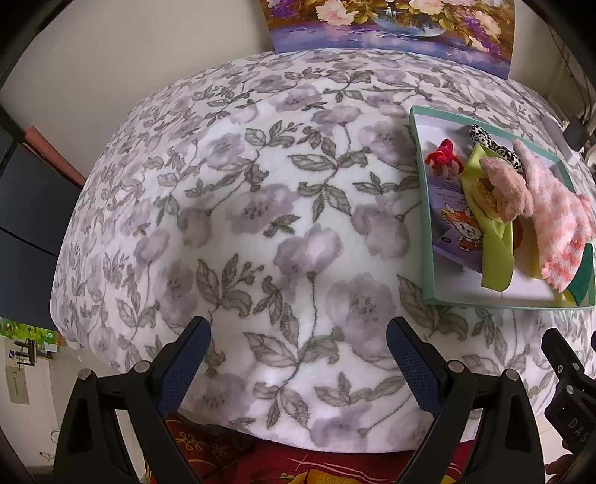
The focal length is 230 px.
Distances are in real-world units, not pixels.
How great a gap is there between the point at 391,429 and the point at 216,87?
0.606 metres

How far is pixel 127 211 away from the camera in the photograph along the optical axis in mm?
290

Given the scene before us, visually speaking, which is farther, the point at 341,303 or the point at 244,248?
the point at 244,248

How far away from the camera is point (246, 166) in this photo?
0.259m

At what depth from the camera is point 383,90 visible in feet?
0.868

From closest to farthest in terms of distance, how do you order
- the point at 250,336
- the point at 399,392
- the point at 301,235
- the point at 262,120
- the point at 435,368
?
the point at 435,368 → the point at 399,392 → the point at 250,336 → the point at 301,235 → the point at 262,120

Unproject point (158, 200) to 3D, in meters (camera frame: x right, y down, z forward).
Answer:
(-0.197, -0.079, 0.277)

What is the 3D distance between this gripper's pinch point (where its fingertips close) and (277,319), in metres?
0.069

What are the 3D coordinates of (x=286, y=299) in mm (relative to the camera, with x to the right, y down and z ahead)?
(-9, 39, 199)

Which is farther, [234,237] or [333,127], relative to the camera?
[333,127]

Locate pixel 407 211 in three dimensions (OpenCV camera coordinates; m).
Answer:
(0.108, -0.043, 0.202)

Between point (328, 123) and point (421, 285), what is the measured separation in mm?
223

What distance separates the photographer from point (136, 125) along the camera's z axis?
409 millimetres

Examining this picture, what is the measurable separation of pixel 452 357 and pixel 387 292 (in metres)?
0.088

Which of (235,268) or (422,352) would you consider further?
(235,268)

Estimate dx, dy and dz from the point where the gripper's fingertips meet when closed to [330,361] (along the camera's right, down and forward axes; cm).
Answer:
(2.8, 5.2, 4.3)

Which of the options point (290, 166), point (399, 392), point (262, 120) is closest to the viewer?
point (399, 392)

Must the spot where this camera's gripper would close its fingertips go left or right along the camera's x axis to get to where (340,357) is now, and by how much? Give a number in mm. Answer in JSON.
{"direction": "right", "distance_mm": 36}

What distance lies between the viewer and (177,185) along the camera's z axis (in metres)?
0.278

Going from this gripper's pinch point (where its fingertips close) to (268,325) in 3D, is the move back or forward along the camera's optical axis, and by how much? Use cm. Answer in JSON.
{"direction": "forward", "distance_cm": 6.4}

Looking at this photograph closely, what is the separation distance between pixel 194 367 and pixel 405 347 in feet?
0.308

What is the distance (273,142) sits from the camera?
26.5 centimetres

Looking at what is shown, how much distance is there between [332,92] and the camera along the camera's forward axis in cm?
28.3

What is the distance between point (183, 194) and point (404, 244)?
26.8 centimetres

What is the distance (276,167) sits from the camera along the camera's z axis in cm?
24.9

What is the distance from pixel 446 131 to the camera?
8.63 inches

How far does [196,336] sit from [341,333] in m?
0.123
